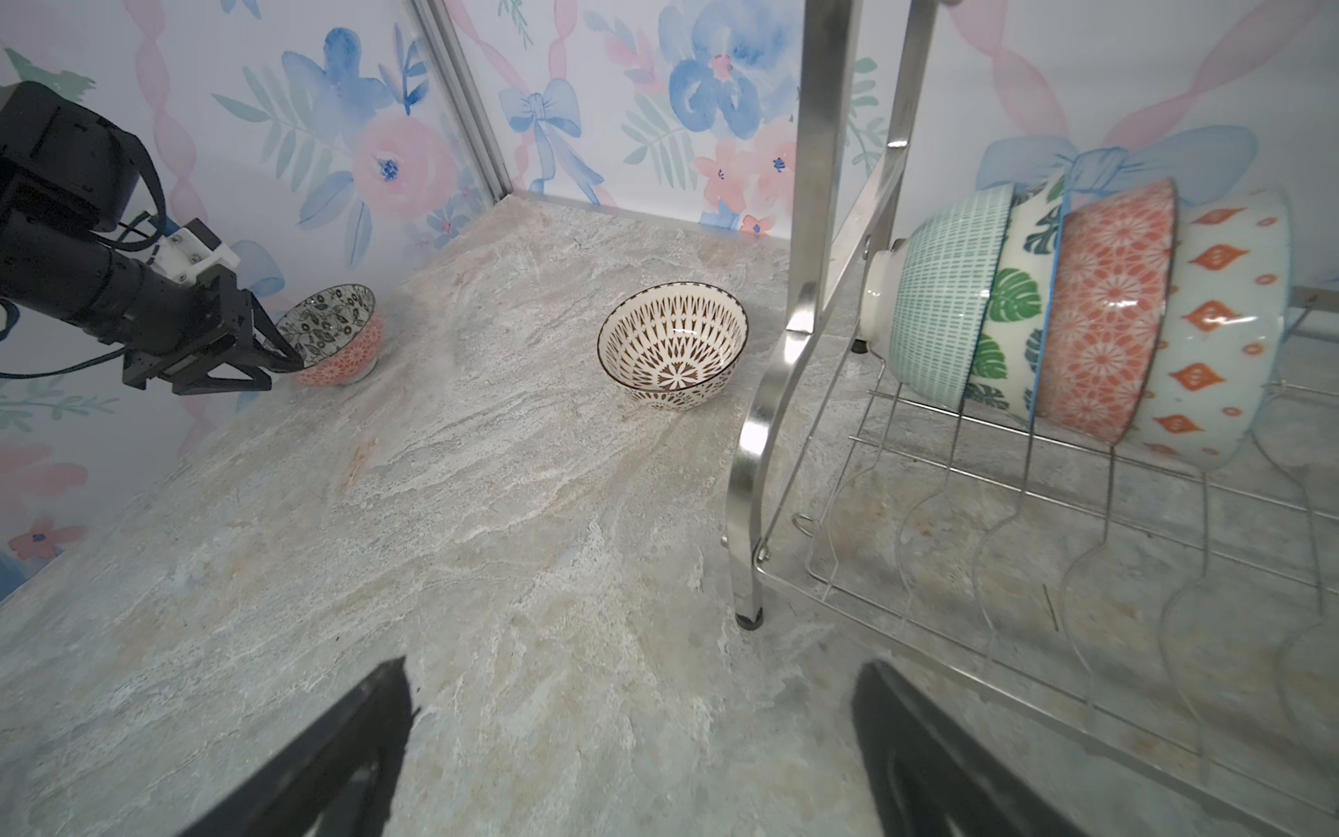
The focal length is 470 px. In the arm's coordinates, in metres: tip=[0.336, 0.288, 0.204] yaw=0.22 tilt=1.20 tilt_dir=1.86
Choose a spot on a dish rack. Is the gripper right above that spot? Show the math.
Dish rack: pixel (822, 146)
Spot straight below the gripper: (701, 792)
Error right in the picture ~ 0.069 m
Error up in the picture ~ 0.129 m
Picture right, in the arm's axes = (cos(yaw), sin(yaw)) = (cos(0.22), sin(0.22)) = (0.976, 0.218)
Picture up, in the arm's axes = (-sin(yaw), cos(yaw)) = (-0.218, 0.976)
Move = error right * picture right + error up * picture up = 0.069 * (0.976, 0.218) + 0.129 * (-0.218, 0.976) = (0.039, 0.141) m
New position = tip + move = (0.336, 0.288) + (0.039, 0.141) = (0.375, 0.429) m
Length of the move = sqrt(0.039**2 + 0.141**2) = 0.146 m
Lined up (within 0.02 m)? 0.146 >= 0.02, so no
